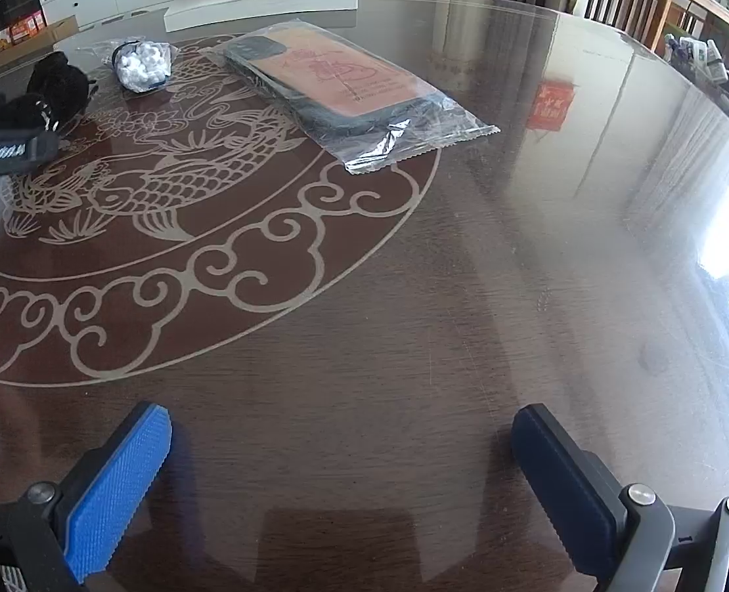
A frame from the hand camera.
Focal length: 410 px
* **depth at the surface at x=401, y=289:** 5.7 in
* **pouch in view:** yes
